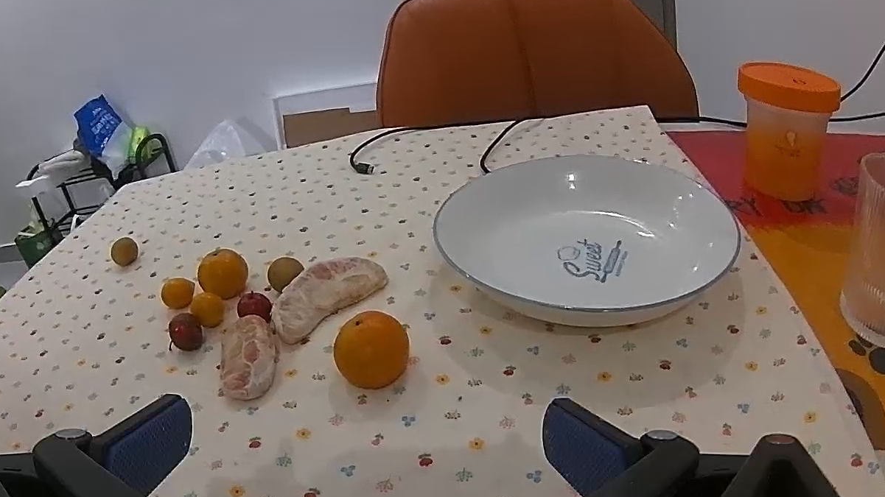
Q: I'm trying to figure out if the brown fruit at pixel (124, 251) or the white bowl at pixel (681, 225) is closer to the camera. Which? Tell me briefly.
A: The white bowl, I think.
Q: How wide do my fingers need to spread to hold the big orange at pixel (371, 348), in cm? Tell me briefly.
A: Approximately 4 centimetres.
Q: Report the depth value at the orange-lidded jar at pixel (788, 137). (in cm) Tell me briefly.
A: Somewhere near 35 centimetres.
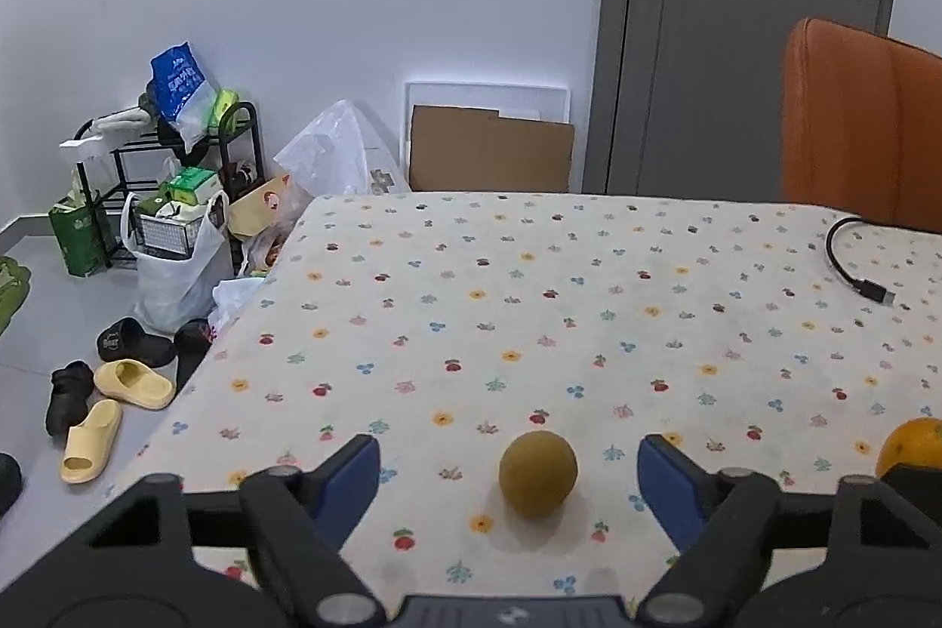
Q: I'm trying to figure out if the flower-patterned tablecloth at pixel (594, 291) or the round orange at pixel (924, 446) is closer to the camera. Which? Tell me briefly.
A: The round orange, I think.
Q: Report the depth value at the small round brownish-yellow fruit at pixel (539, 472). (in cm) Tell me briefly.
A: Somewhere near 17 centimetres.
